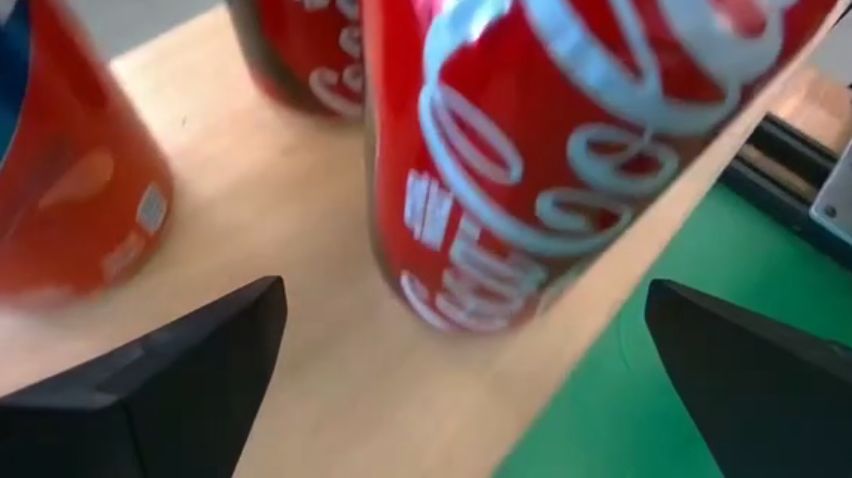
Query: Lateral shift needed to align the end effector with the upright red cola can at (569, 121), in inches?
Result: Right: 0.4 in
